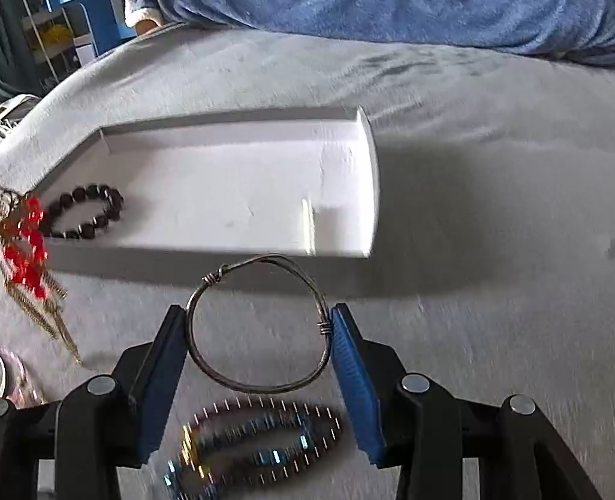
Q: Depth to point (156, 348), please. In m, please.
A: 0.091
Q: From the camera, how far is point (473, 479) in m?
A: 0.134
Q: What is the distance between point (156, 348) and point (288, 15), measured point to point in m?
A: 0.901
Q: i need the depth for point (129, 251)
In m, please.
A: 0.207
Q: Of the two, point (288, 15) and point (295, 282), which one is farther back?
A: point (288, 15)
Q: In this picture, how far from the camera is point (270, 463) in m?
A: 0.149
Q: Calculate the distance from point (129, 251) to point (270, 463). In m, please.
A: 0.147
